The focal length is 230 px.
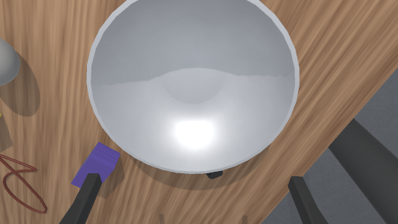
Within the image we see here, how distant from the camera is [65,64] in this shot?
20.9 centimetres

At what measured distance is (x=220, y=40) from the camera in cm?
19.5

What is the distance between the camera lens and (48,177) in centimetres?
28.4

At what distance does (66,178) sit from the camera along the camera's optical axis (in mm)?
286

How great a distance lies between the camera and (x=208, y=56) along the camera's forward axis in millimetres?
203

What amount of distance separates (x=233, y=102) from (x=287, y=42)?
8.3cm

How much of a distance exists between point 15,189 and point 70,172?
90mm

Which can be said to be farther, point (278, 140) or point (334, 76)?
point (278, 140)

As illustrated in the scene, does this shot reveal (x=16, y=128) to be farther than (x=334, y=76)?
Yes

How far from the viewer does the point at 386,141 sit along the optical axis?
1.331 m

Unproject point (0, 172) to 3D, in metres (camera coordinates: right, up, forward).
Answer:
(-0.251, -0.076, 0.279)

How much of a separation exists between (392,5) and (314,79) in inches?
3.06

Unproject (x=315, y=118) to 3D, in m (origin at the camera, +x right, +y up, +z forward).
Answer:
(0.121, -0.006, 0.243)

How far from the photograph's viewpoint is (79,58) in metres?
0.206

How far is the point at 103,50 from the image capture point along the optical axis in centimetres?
15.9

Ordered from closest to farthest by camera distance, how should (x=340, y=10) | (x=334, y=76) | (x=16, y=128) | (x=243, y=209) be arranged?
(x=340, y=10)
(x=334, y=76)
(x=16, y=128)
(x=243, y=209)

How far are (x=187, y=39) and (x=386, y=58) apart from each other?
0.179 meters
